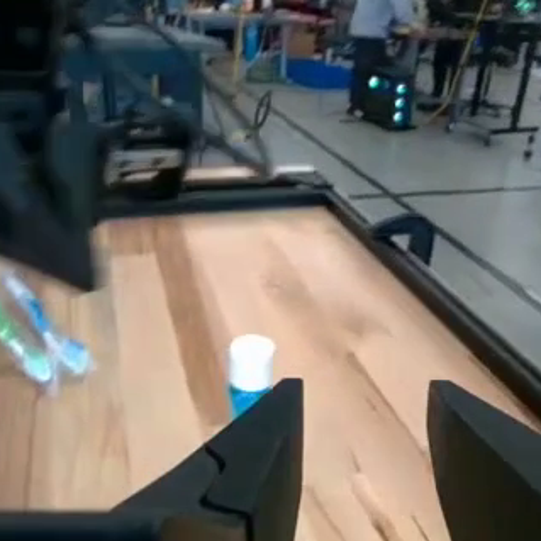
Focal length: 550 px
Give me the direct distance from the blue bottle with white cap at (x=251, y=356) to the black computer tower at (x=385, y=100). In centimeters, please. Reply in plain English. It comes to 484 centimetres.
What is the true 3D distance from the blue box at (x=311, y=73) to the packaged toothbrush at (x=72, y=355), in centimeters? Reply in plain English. 600 centimetres
